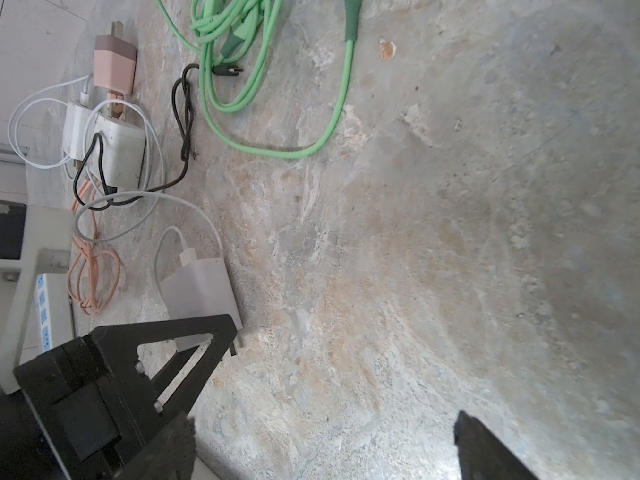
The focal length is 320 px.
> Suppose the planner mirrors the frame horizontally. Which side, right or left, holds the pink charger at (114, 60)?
Right.
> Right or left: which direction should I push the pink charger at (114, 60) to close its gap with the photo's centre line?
Right.
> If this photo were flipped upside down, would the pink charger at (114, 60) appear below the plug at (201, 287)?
Yes.
